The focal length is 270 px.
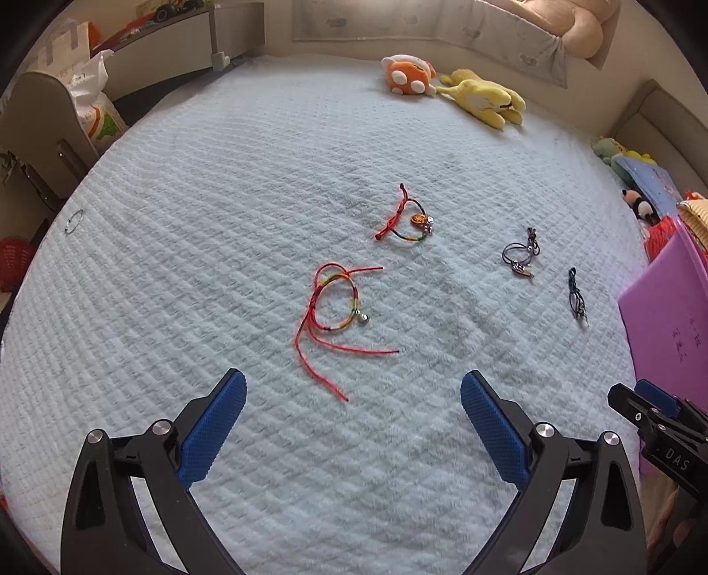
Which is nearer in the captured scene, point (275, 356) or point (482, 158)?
point (275, 356)

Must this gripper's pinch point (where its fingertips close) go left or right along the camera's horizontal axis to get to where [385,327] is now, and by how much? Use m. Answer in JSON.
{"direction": "right", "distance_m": 0.026}

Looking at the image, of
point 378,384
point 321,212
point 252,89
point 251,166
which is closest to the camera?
point 378,384

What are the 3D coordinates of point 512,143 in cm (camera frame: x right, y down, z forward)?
(36.3, -35.1, 47.4)

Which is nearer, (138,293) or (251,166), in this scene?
(138,293)

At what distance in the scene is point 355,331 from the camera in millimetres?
228

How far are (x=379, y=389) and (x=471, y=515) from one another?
0.142 m

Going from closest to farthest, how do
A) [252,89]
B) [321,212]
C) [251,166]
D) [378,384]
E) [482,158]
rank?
[378,384]
[321,212]
[251,166]
[482,158]
[252,89]

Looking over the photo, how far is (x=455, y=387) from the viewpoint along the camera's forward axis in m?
0.209

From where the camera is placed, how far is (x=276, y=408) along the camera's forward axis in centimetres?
18.9

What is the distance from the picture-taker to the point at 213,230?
26.5 cm

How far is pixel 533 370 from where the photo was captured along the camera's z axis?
0.218 m

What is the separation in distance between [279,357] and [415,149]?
0.371 m

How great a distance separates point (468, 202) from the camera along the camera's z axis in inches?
13.06

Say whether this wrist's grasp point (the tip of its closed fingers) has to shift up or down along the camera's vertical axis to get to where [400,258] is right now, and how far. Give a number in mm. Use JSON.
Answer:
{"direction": "up", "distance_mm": 72}

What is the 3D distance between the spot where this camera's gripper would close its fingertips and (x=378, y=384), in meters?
0.085

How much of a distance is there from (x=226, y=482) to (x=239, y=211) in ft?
0.897

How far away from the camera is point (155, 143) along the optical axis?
0.356 meters

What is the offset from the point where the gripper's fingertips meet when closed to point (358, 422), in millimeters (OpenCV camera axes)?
(3, 61, 60)

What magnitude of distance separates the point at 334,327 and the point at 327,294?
0.032m

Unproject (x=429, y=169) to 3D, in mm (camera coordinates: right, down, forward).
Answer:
(110, -187, 359)

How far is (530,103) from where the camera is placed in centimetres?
75.6

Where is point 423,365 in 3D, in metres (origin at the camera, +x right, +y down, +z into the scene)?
(0.057, 0.058, 0.217)

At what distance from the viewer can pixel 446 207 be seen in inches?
12.58

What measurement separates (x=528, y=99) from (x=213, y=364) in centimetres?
141.5

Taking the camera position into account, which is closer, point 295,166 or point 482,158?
point 295,166

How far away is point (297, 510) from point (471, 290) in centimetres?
25.1
